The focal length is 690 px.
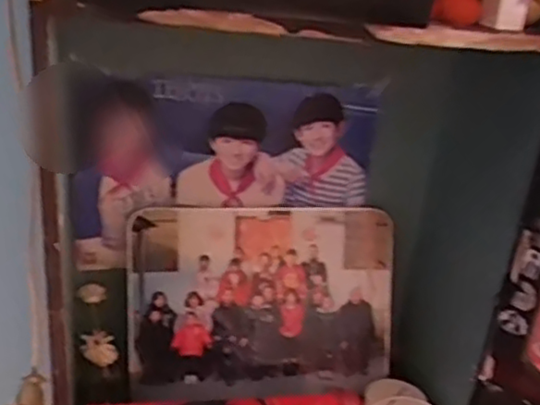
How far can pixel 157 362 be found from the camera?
101.8cm

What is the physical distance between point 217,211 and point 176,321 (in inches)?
6.86

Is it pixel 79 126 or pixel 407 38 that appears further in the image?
pixel 79 126

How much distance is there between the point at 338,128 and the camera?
1032 millimetres

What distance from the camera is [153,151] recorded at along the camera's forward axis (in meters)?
0.988

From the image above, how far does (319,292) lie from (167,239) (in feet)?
0.827

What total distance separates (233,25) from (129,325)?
0.518m

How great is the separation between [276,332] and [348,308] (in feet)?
0.412

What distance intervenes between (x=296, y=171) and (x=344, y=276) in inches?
7.57

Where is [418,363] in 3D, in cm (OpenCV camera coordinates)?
(24.3, 26.4, 110.2)

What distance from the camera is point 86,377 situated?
3.343 feet

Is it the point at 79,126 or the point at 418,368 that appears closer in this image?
the point at 79,126

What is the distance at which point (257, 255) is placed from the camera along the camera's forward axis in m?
1.050

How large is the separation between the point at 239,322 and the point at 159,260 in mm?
156

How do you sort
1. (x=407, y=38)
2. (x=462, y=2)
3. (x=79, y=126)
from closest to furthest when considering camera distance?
1. (x=407, y=38)
2. (x=462, y=2)
3. (x=79, y=126)

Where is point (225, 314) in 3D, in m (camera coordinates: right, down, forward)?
(-0.068, 0.171, 1.045)

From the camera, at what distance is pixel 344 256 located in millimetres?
1092

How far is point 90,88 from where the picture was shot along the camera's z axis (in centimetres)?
91.2

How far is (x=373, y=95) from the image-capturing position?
102.9cm

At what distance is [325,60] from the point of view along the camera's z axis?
3.453 feet

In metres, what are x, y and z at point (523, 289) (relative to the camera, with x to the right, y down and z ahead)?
(0.324, 0.111, 0.857)

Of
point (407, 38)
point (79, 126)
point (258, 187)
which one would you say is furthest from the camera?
point (258, 187)

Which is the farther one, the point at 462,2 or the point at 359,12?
the point at 462,2
